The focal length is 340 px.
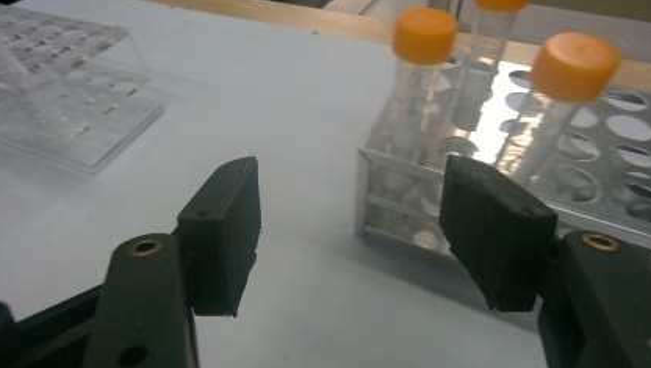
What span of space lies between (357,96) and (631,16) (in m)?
1.342

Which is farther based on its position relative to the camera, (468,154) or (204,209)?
(468,154)

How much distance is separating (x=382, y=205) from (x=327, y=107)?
140 mm

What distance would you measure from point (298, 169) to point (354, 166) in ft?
0.133

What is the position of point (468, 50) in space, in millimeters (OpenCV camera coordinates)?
(68, -63, 161)

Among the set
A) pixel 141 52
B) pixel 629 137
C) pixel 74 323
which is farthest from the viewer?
pixel 141 52

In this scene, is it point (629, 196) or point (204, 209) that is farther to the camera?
point (629, 196)

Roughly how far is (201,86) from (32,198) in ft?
0.510

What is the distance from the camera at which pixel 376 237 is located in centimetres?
20.4

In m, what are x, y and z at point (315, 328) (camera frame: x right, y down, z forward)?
(-0.005, 0.073, 0.172)

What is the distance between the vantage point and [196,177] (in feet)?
0.789

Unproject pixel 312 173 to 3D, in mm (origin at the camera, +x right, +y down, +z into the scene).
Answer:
(-9, -8, 241)

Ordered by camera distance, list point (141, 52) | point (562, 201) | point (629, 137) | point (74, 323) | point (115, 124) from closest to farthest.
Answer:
point (74, 323) → point (562, 201) → point (629, 137) → point (115, 124) → point (141, 52)

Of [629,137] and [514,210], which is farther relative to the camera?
[629,137]

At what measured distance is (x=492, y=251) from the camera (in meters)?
0.081

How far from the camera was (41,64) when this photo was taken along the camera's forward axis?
0.213 meters

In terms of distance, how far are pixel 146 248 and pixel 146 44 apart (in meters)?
0.374

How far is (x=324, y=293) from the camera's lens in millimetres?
184

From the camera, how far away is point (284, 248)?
0.203 metres

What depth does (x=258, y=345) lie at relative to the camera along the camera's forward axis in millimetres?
168

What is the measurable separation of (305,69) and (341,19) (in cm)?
15.5

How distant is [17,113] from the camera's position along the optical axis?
23.4cm

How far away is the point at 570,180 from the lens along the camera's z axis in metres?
0.137
